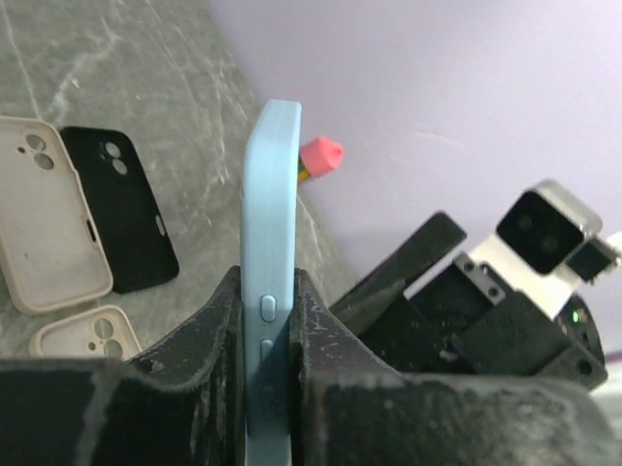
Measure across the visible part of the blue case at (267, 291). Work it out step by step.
True size ≈ 1.1 cm
Endpoints: (241, 290), (292, 292)
Apparent size = sqrt((292 - 241)^2 + (292 - 290)^2) = 51 px
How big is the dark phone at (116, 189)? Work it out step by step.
True size ≈ 15.4 cm
Endpoints: (96, 129), (149, 286)
Apparent size = sqrt((149 - 96)^2 + (286 - 129)^2) = 166 px
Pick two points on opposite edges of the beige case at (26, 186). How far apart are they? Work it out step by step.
True size ≈ 15.4 cm
Endpoints: (3, 117), (68, 305)
Apparent size = sqrt((68 - 3)^2 + (305 - 117)^2) = 199 px
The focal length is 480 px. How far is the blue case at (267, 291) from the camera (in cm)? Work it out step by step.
Distance = focal length * true size / apparent size = 480 * 1.1 / 51 = 10.4 cm
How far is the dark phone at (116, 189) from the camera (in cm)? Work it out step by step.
Distance = focal length * true size / apparent size = 480 * 15.4 / 166 = 44.5 cm
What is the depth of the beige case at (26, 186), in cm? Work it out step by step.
Distance = focal length * true size / apparent size = 480 * 15.4 / 199 = 37.1 cm
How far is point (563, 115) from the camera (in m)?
0.64
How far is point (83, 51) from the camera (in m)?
0.47
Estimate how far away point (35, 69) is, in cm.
41.2
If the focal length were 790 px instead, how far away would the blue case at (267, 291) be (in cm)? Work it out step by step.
Distance = focal length * true size / apparent size = 790 * 1.1 / 51 = 17.0 cm
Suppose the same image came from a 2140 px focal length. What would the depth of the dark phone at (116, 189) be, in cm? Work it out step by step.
Distance = focal length * true size / apparent size = 2140 * 15.4 / 166 = 198.5 cm
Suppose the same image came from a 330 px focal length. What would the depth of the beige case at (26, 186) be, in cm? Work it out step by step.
Distance = focal length * true size / apparent size = 330 * 15.4 / 199 = 25.5 cm
